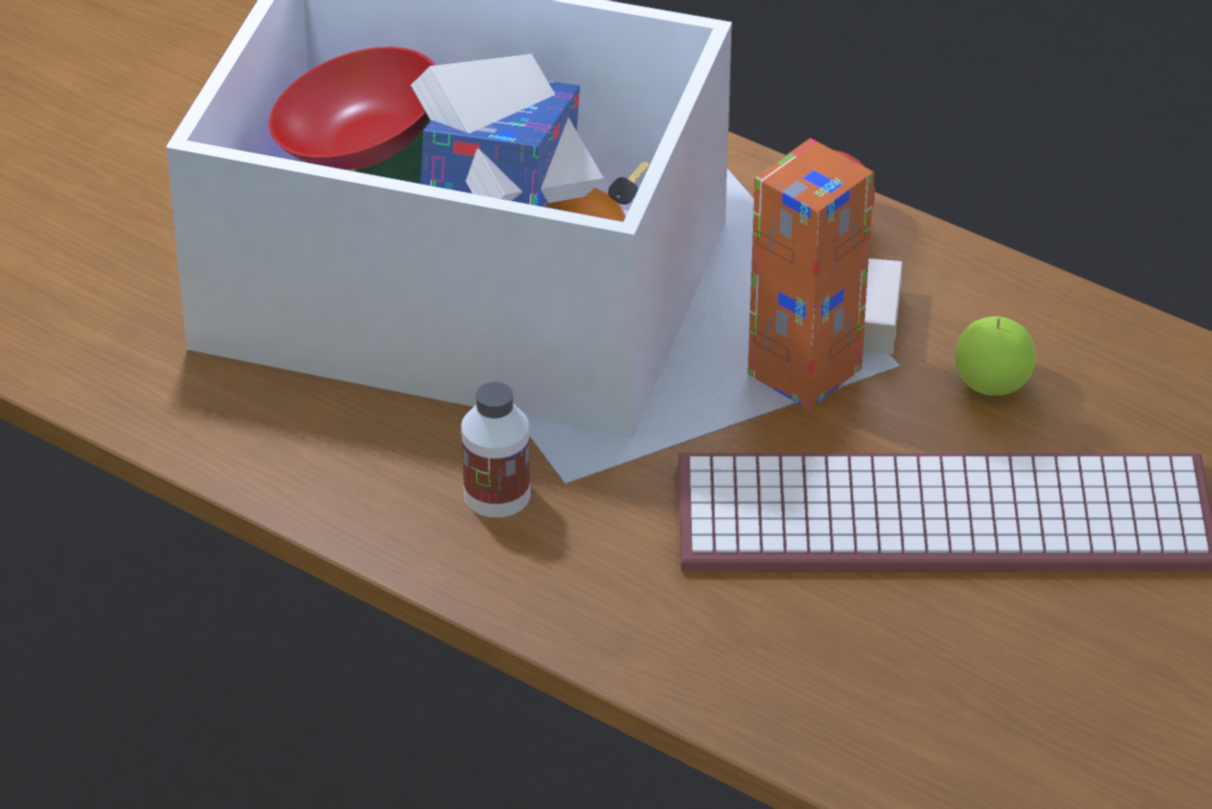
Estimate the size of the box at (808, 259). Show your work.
True span ≈ 23.1 cm
Edges: (800, 405), (816, 142)
Span in the image = √((816 − 800)² + (405 − 142)²) = 263 px
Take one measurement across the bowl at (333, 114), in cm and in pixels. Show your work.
True span ≈ 13.0 cm
Edges: (270, 129), (417, 95)
Span in the image = √((417 − 270)² + (129 − 95)²) = 151 px
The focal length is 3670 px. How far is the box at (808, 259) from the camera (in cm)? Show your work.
Depth = focal length × true span / span in the image = 3670 × 23.1 / 263 = 322.3 cm
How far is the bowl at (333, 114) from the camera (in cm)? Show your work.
Depth = focal length × true span / span in the image = 3670 × 13.0 / 151 = 316.0 cm
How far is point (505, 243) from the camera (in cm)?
298.0
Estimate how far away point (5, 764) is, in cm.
394.8
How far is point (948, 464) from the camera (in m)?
3.033
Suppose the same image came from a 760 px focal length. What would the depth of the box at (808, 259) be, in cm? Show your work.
Depth = focal length × true span / span in the image = 760 × 23.1 / 263 = 66.8 cm
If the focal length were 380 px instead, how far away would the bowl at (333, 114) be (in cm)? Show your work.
Depth = focal length × true span / span in the image = 380 × 13.0 / 151 = 32.7 cm
